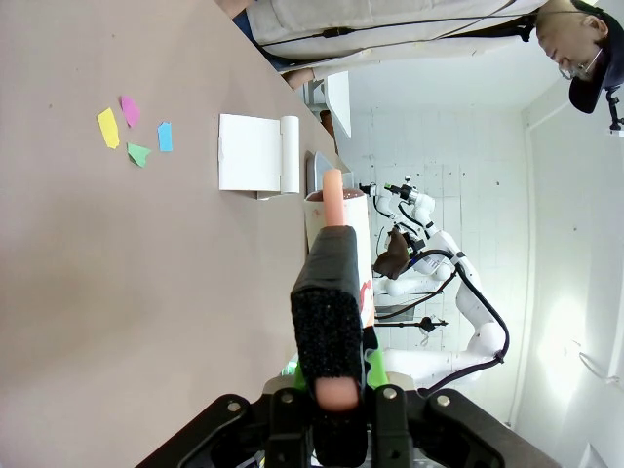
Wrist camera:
1. Has the point at (x=83, y=289) got more than 0.1 m of space between it and the camera? Reply YES or NO.
YES
2. is the point at (x=565, y=410) closer than 1.2 m to the camera
Reply YES or NO.
NO
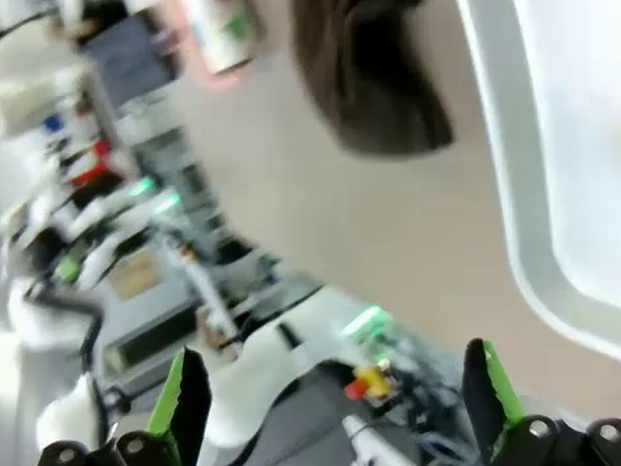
3. Has the cloth at (x=364, y=36) got more than 0.4 m of space between it and the camera? Reply YES or NO.
NO
4. is the point at (x=389, y=347) closer than 1 m to the camera
Reply YES or NO.
YES
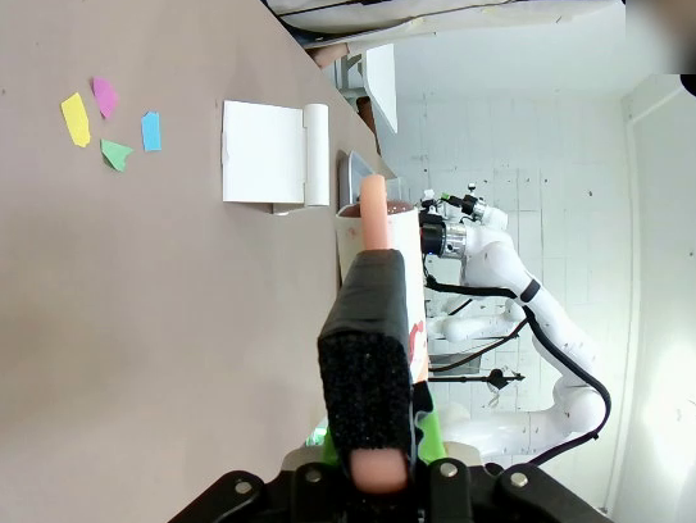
5. Has the white folded stand at (x=272, y=153) got more than 0.2 m of space between it and the camera? Reply YES or NO.
YES
6. is the point at (x=568, y=160) closer than 9.2 m to the camera
Reply YES or NO.
YES
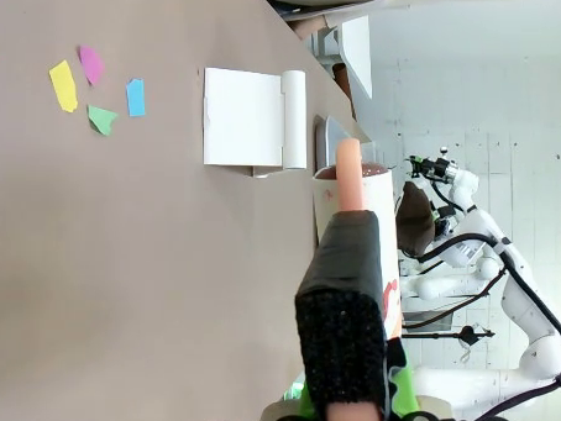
7. Has the table at (x=77, y=296) got more than 0.6 m of space between it and the camera? Reply YES or NO.
NO
8. is the scraps at (x=90, y=66) closer than 0.14 m to the camera
Reply YES or NO.
NO
